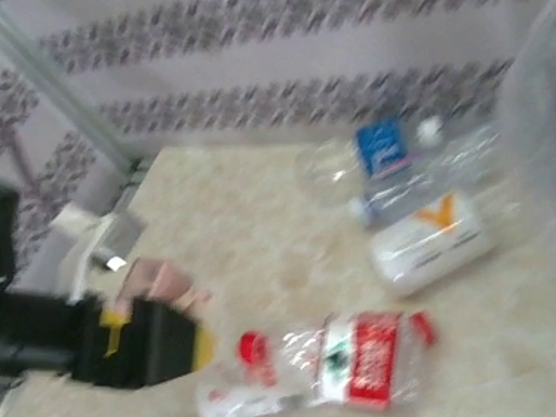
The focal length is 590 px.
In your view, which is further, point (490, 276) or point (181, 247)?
point (181, 247)

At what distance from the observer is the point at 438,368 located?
0.523 m

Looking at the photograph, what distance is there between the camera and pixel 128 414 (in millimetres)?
652

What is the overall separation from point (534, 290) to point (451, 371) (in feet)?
0.343

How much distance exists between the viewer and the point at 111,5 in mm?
715

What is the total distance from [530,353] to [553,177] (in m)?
0.290

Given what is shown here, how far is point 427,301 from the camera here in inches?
22.40

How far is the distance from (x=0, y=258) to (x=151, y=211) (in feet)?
1.681

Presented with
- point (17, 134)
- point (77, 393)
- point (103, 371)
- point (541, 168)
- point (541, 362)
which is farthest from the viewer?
point (17, 134)

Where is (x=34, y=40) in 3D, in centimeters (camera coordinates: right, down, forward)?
(-34.8, -23.8, 83.7)

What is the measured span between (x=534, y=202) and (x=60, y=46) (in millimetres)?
742

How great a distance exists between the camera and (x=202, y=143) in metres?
0.896

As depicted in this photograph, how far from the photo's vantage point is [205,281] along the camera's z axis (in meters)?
0.727

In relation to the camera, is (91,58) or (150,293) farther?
(91,58)

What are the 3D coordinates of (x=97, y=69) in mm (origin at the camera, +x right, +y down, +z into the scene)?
(-259, -197, 839)

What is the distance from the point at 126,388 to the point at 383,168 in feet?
1.248

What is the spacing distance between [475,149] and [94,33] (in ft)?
1.641

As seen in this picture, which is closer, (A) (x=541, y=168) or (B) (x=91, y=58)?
(A) (x=541, y=168)

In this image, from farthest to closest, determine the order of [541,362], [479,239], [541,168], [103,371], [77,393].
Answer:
[77,393], [479,239], [541,362], [103,371], [541,168]

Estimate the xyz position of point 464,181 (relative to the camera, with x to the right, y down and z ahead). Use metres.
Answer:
(0.192, -0.026, 0.618)

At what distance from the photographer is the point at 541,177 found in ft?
0.851

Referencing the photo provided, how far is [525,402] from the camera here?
47.1cm

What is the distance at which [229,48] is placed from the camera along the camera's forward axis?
27.68 inches
